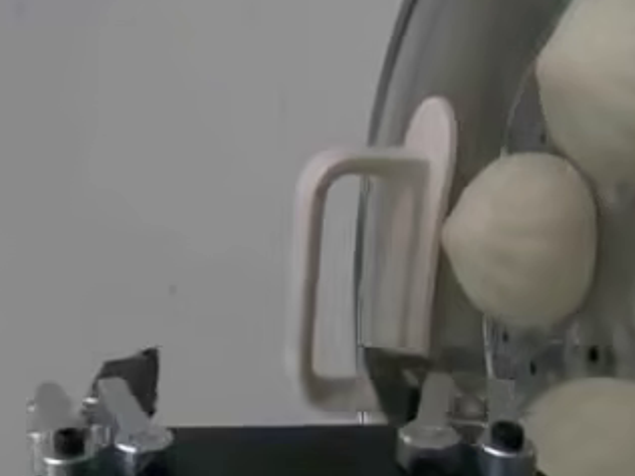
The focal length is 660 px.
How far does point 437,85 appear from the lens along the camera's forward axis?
313mm

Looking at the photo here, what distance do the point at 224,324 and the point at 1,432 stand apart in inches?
8.48

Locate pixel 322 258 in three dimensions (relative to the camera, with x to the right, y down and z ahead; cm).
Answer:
(0.2, 1.7, 58.1)

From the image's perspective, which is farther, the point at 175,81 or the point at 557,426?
the point at 175,81

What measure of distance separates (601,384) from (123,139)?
399 millimetres

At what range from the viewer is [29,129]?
1.667 feet

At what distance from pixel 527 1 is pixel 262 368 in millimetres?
391

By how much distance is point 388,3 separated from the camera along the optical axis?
55.2 centimetres

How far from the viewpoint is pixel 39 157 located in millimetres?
514

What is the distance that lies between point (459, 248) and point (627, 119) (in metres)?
0.10

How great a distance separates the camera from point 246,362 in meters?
0.58

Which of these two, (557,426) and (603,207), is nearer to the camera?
(557,426)

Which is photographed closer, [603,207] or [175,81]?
[603,207]

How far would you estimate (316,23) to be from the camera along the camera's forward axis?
542 millimetres

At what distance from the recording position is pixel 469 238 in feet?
0.97

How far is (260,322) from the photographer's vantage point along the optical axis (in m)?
0.58

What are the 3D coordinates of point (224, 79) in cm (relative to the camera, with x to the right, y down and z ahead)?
(-7.8, -13.0, 53.3)

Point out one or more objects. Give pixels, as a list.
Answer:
- cream handle (425,215)
